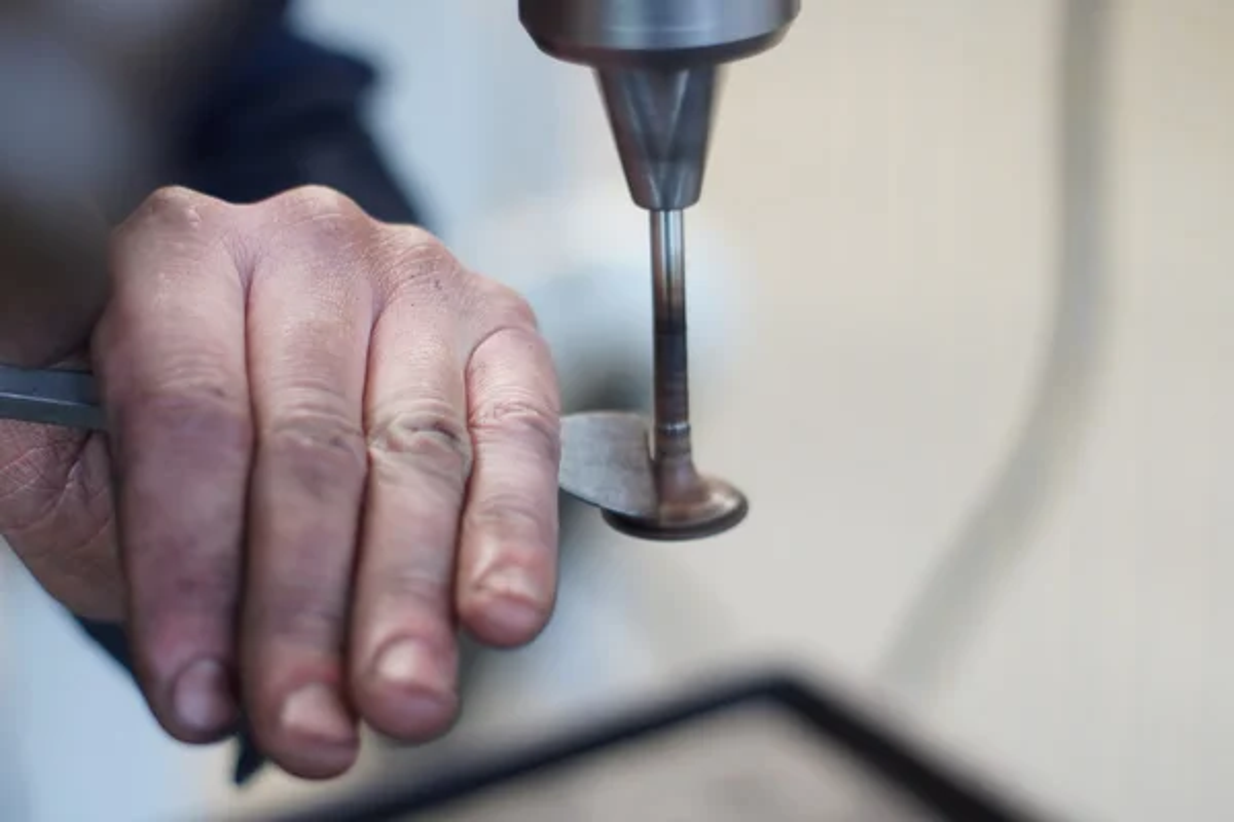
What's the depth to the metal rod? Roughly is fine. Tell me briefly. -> It's about 38 centimeters away.
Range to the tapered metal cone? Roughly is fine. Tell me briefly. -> Depth: 36 centimeters.
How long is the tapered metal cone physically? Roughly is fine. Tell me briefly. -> I make the tapered metal cone about 2 centimeters.
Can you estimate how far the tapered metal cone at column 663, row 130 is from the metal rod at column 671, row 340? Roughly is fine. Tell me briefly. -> Roughly 4 centimeters.
